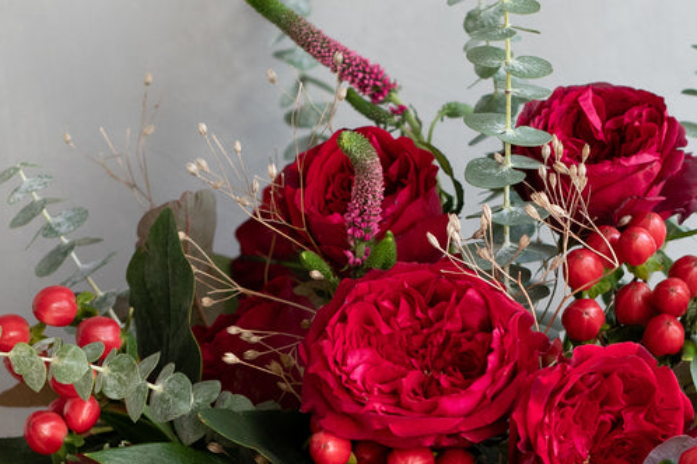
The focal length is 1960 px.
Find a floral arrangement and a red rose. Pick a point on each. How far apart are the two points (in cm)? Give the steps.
Floral arrangement: pixel (479, 449), depth ≈ 65.9 cm
Red rose: pixel (419, 355), depth ≈ 62.1 cm
Difference across the image ≈ 3.4 cm
Depth difference = 65.9 − 62.1 = 3.8 cm
Total distance = √(difference across the image² + depth difference²) = √(3.4² + 3.8²) = 5.1 cm
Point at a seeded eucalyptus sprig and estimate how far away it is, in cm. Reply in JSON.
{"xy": [490, 37], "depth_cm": 67.0}
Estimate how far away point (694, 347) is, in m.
0.660
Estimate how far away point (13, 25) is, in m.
0.816
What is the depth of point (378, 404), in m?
0.610
